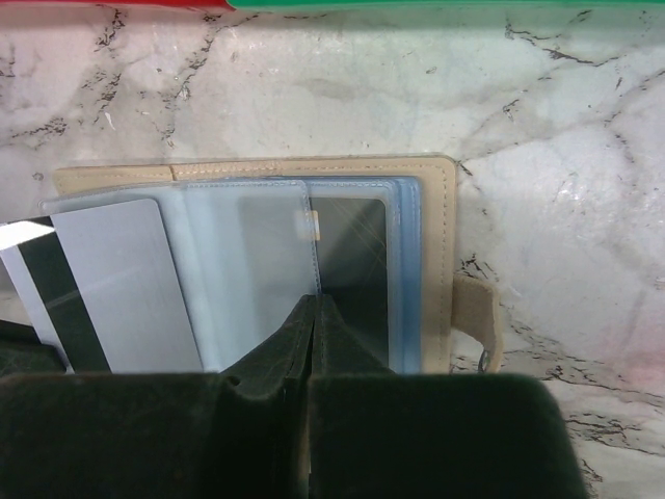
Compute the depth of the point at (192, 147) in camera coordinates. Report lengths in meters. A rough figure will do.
0.15
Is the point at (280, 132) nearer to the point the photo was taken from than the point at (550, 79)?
No.
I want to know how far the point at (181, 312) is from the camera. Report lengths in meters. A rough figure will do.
0.17
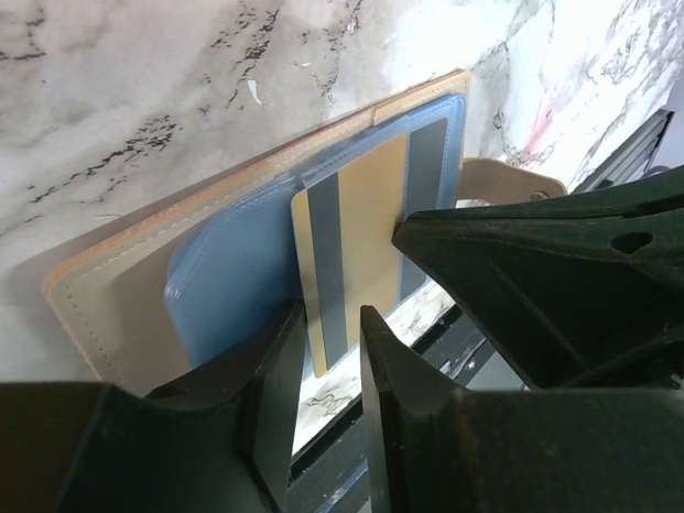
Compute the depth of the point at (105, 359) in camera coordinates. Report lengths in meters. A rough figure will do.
0.10
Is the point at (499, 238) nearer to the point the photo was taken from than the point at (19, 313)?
No.
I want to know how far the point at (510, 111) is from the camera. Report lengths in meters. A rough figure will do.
0.22
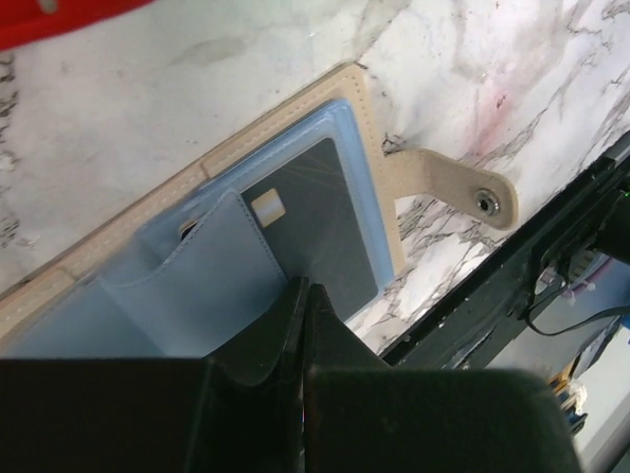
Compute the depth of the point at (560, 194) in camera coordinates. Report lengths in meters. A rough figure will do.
0.31
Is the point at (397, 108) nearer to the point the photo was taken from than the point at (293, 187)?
No.
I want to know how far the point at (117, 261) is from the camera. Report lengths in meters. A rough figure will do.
0.11
